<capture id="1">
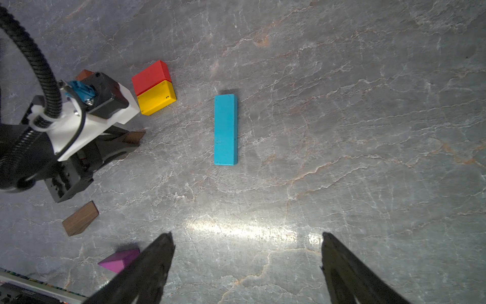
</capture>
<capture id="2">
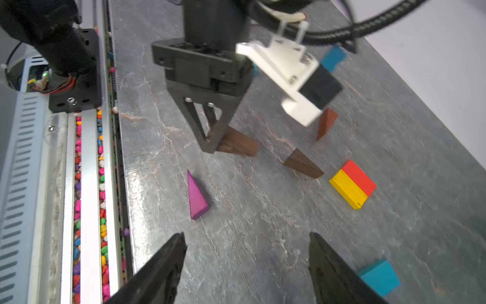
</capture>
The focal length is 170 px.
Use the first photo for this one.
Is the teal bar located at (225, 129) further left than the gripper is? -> yes
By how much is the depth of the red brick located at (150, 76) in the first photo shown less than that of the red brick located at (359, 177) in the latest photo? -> 4.6 centimetres
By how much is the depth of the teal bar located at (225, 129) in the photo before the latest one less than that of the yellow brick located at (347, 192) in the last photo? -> 5.9 centimetres
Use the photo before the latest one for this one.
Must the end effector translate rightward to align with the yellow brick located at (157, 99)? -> no
